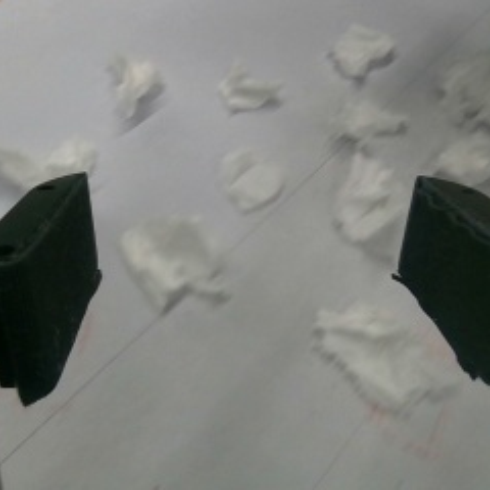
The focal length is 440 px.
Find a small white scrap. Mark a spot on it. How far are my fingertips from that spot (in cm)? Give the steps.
Where the fingertips would meet: at (242, 226), depth ≈ 10.8 cm
Small white scrap: at (250, 176), depth ≈ 24.2 cm
Forward = object depth - fingertip depth = 24.2 - 10.8 = 13.4 cm
Right of the fingertips ≈ 1.0 cm
Down from the fingertips ≈ -3.3 cm
Total distance = sqrt(forward^2 + right^2 + down^2) = sqrt(13.4^2 + 1.0^2 + (-3.3)^2) = 13.8 cm
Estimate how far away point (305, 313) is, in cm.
20.0
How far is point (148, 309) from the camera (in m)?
0.20
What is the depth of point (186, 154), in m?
0.25
